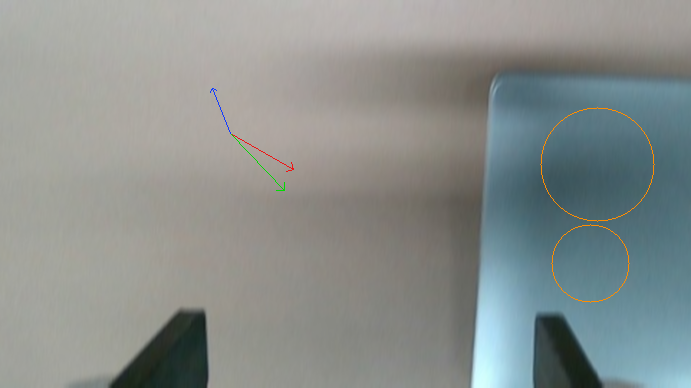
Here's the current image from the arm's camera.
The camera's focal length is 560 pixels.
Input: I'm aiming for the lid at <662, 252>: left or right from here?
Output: Right.
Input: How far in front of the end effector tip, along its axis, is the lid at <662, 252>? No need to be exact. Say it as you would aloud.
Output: Fifteen centimetres.
